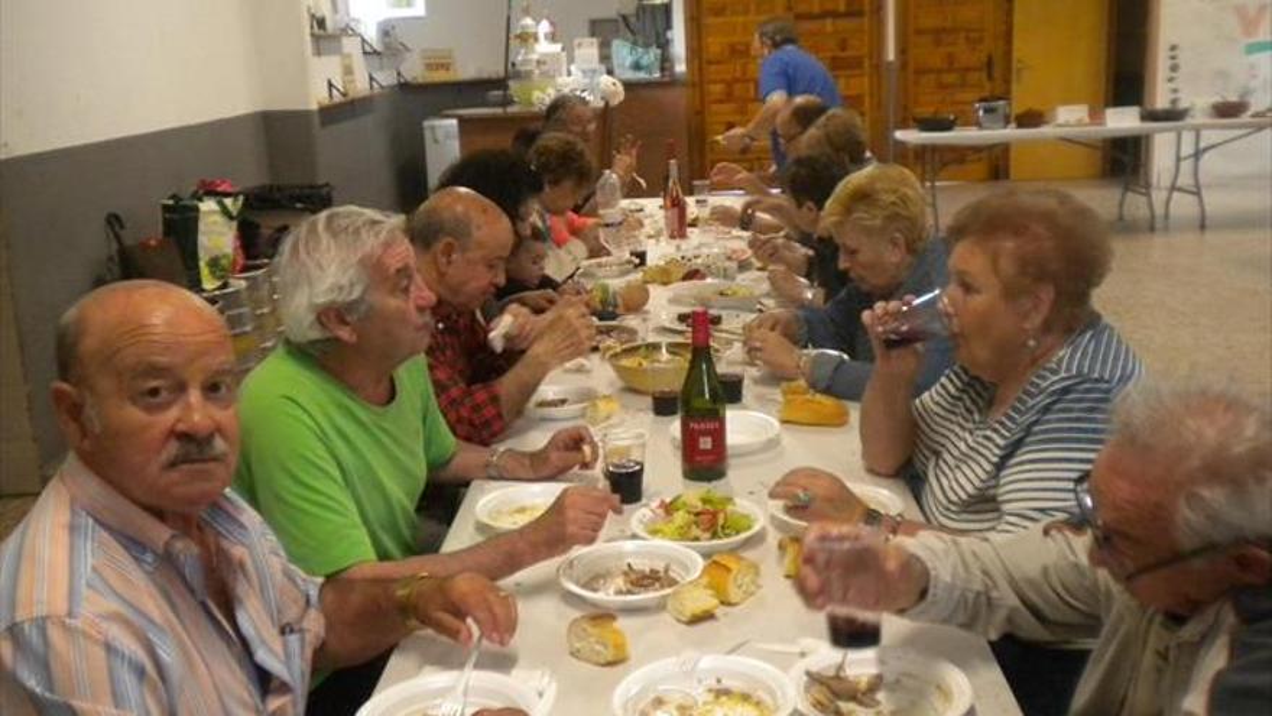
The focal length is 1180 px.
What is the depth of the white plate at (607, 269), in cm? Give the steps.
Edge pixels: (578, 272), (635, 268)
Actual span ≈ 22.2 cm
Span in pixels = √((635 - 578)² + (272 - 268)²) = 57 px
Distance from the camera = focal length · actual span / span in pixels = 1180 · 22.2 / 57 = 459.6 cm
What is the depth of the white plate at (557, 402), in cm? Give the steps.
Edge pixels: (530, 402), (589, 402)
Actual span ≈ 14.8 cm
Span in pixels = 589 - 530 = 59 px
Distance from the camera = focal length · actual span / span in pixels = 1180 · 14.8 / 59 = 296.0 cm
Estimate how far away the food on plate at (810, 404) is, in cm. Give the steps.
Edge pixels: (779, 405), (849, 411)
Actual span ≈ 15.9 cm
Span in pixels = √((849 - 779)² + (411 - 405)²) = 70 px
Distance from the camera = focal length · actual span / span in pixels = 1180 · 15.9 / 70 = 268.0 cm
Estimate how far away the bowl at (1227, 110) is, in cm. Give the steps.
Edge pixels: (1209, 109), (1249, 109)
Actual span ≈ 30.0 cm
Span in pixels = 1249 - 1209 = 40 px
Distance from the camera = focal length · actual span / span in pixels = 1180 · 30.0 / 40 = 885.0 cm
